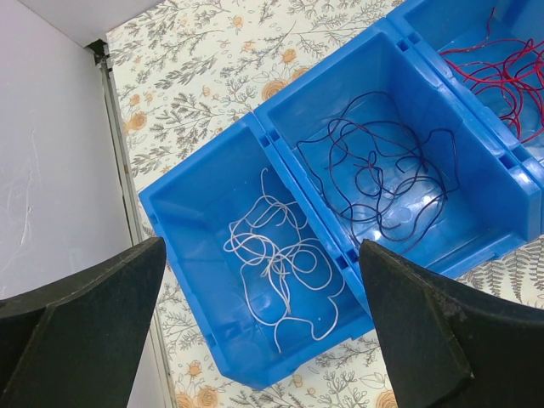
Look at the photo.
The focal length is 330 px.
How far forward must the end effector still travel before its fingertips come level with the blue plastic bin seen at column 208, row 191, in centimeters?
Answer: 19.4
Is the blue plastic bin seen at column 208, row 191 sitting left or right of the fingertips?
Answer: left
